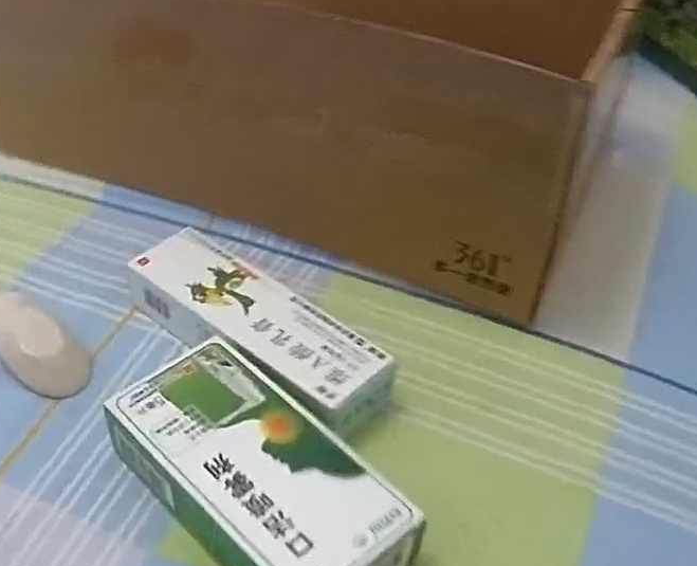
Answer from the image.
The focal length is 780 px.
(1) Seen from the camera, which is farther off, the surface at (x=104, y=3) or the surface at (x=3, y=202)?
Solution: surface at (x=3, y=202)
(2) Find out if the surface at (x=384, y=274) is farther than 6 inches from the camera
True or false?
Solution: True
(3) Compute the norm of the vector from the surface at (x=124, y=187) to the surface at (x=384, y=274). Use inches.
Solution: 6.2
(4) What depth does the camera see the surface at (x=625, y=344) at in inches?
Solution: 14.5
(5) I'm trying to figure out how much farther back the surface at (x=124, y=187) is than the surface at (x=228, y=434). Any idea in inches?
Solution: 6.2
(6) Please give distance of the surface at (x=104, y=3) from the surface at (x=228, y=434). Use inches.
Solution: 8.4
